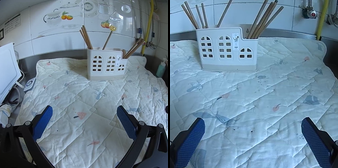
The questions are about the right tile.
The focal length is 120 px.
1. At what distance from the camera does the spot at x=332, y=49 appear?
45.8cm.
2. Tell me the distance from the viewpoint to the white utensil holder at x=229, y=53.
35.2cm.
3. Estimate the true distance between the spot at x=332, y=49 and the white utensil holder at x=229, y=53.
45.5cm.
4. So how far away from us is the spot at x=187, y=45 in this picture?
47.5cm.
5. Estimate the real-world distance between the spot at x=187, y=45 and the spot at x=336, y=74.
66.5cm.
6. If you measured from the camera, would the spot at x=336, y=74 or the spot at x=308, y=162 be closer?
The spot at x=308, y=162.
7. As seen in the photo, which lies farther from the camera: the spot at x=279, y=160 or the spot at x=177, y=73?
The spot at x=177, y=73.
